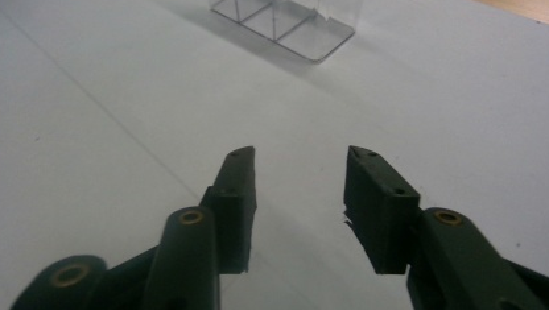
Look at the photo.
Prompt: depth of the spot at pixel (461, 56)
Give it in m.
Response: Looks like 0.227 m.

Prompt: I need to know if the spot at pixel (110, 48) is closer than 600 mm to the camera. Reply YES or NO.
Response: YES

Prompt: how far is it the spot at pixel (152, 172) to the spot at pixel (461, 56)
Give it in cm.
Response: It's about 24.6 cm.

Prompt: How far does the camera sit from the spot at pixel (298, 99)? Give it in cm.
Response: Its depth is about 20.4 cm.

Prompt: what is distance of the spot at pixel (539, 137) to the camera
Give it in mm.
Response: The spot at pixel (539, 137) sits about 181 mm away.

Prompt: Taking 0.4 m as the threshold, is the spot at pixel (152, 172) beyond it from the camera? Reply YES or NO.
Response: NO

